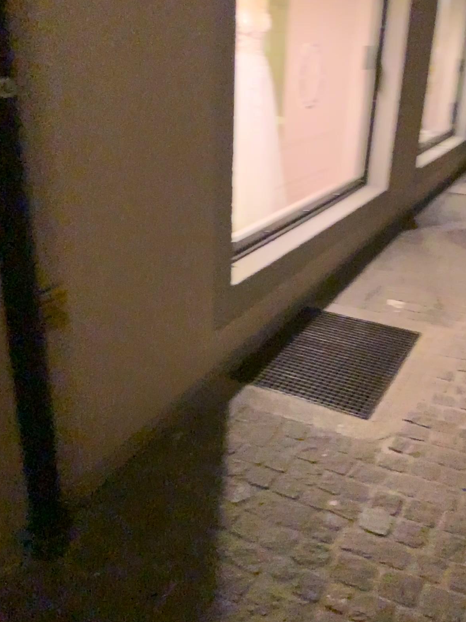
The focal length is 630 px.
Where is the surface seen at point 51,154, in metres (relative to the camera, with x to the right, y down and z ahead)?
(-0.47, -0.41, 1.63)

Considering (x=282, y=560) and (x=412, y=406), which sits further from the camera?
(x=412, y=406)

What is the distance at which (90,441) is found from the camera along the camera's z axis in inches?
81.3

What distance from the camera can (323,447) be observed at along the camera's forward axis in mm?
2289

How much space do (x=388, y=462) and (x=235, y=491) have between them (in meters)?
0.57

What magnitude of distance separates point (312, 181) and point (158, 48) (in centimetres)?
233

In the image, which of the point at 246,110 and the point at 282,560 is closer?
the point at 282,560

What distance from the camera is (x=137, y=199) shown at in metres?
2.02

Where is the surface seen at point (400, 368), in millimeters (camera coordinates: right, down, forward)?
(767, 259, 2863)

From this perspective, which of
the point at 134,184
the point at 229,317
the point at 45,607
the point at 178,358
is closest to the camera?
the point at 45,607

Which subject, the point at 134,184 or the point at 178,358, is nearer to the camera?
the point at 134,184

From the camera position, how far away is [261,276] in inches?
123

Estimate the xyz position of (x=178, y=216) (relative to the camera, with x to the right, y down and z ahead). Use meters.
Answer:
(-0.20, -0.34, 2.28)

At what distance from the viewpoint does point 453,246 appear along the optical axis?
15.0 feet

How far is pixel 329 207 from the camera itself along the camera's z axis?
4088 millimetres

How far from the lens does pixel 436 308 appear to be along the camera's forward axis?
3504mm

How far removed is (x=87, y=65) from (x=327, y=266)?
2451 mm

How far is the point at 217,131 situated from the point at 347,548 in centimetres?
155

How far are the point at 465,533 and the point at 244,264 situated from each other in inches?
61.2

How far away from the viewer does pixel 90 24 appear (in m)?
1.66

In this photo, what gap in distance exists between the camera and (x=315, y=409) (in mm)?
2531

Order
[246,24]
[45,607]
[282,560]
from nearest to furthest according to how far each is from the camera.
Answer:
1. [45,607]
2. [282,560]
3. [246,24]

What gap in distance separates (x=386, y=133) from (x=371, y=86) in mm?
378
